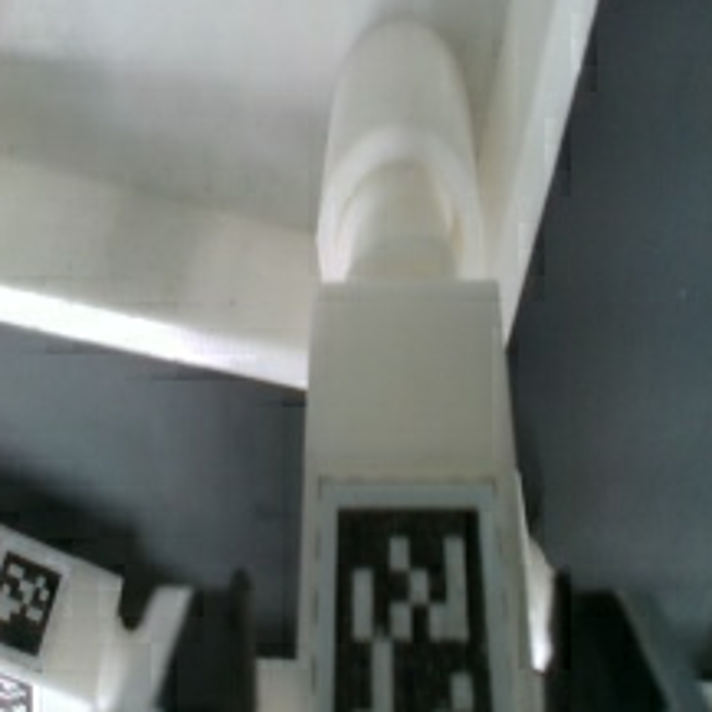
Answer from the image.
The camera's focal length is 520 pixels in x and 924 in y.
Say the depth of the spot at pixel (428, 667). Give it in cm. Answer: From the lens, the spot at pixel (428, 667) is about 7 centimetres away.
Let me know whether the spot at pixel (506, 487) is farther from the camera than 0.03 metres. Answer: Yes.
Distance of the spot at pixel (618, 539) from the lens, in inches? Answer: The range from the camera to the spot at pixel (618, 539) is 7 inches.
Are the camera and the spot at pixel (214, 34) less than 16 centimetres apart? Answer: Yes.
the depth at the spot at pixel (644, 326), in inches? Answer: The z-distance from the camera to the spot at pixel (644, 326) is 6 inches.
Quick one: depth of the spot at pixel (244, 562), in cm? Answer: The camera is separated from the spot at pixel (244, 562) by 20 centimetres.
